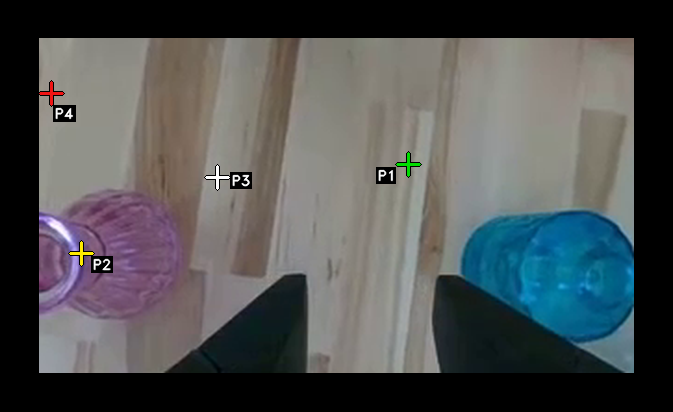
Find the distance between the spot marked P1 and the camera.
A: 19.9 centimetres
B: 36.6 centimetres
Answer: B
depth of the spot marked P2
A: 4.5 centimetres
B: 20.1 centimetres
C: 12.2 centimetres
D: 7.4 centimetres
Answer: B
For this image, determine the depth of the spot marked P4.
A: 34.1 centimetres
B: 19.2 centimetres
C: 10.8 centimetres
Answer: A
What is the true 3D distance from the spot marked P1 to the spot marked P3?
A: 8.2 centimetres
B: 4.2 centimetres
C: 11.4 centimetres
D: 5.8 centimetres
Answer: C
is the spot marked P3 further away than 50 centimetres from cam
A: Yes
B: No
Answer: B
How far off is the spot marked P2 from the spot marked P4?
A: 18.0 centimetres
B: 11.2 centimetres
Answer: A
